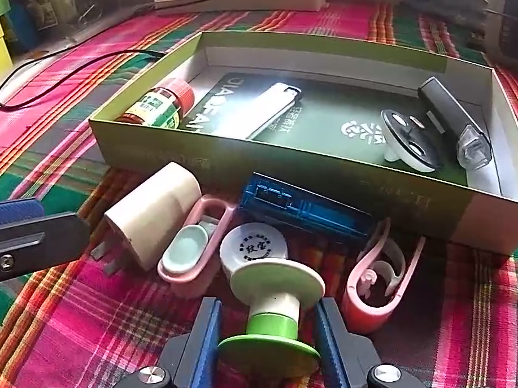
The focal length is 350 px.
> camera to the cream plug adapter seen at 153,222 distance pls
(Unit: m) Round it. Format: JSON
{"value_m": 0.14}
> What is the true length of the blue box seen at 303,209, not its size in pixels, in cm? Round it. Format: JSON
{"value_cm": 5}
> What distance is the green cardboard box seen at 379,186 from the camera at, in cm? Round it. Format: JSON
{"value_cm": 14}
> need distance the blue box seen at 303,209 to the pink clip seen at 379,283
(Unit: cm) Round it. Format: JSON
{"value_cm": 4}
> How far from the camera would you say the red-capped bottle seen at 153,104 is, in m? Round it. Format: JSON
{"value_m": 0.19}
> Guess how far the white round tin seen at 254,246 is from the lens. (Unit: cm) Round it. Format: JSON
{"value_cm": 14}
